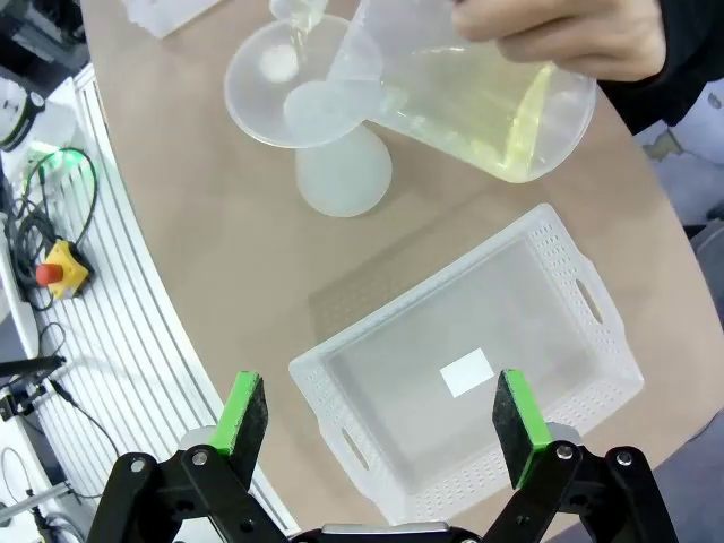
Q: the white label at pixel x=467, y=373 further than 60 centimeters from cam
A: no
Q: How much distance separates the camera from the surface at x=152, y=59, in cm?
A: roughly 48.8 centimeters
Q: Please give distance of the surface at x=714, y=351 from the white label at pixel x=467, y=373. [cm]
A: roughly 35.8 centimeters
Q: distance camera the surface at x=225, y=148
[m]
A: roughly 0.466 meters
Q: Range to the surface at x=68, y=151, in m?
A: roughly 0.624 meters
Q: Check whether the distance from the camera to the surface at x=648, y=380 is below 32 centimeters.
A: no
